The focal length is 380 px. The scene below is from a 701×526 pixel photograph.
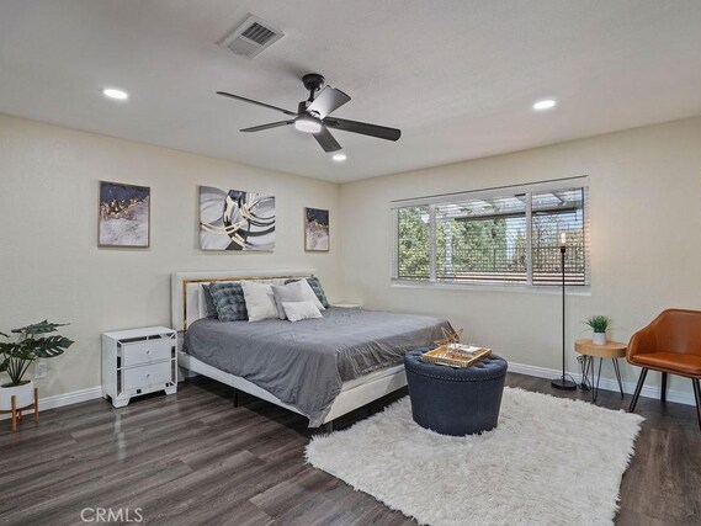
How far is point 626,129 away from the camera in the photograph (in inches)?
153

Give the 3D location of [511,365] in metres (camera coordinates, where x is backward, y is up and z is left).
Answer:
(-4.64, -1.21, -1.91)

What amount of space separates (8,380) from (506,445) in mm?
4080

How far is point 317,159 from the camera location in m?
4.81

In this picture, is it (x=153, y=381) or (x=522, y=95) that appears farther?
(x=153, y=381)

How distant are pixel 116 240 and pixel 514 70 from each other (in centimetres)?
386

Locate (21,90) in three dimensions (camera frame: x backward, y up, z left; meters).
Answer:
(-2.76, 1.28, 2.45)

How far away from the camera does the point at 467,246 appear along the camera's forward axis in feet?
16.6

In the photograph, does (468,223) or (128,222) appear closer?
(128,222)

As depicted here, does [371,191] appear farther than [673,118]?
Yes

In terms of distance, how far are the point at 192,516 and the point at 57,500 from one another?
0.82 metres

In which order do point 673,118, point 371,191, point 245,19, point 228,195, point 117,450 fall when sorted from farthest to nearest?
point 371,191 → point 228,195 → point 673,118 → point 117,450 → point 245,19

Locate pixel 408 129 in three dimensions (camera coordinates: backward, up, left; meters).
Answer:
(-3.76, 1.30, -0.56)

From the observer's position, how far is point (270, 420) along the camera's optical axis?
3.19 m

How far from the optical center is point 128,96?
2.90m

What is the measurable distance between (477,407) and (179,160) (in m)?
3.96

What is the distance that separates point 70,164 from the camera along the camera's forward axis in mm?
3563

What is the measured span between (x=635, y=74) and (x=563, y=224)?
1877 mm

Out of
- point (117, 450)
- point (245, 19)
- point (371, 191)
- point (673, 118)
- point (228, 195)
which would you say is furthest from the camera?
point (371, 191)

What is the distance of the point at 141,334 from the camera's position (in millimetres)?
3685

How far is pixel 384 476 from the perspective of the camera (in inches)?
91.6

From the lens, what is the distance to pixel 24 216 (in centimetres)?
330

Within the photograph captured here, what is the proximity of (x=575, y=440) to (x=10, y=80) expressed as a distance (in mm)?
4759
